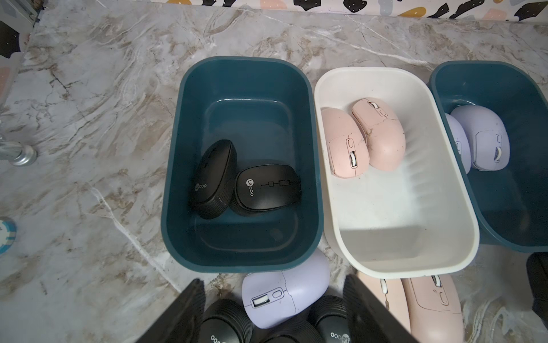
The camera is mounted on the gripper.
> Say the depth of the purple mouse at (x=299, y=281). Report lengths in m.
0.208
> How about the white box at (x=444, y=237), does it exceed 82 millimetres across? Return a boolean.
True
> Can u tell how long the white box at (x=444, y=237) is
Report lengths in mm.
246
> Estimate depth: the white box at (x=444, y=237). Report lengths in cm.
23.2
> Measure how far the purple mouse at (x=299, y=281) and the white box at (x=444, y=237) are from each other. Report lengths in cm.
18.5
